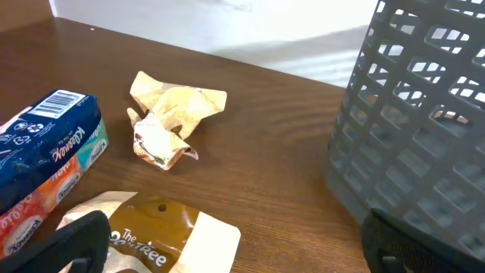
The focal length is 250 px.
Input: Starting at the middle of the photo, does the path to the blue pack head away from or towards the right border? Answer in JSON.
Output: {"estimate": "away from"}
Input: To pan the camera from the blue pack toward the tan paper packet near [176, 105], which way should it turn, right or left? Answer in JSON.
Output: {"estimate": "right"}
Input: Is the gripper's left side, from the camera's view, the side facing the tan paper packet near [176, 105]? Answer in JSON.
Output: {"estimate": "yes"}
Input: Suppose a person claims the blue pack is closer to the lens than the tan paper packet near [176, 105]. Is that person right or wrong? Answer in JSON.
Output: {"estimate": "right"}
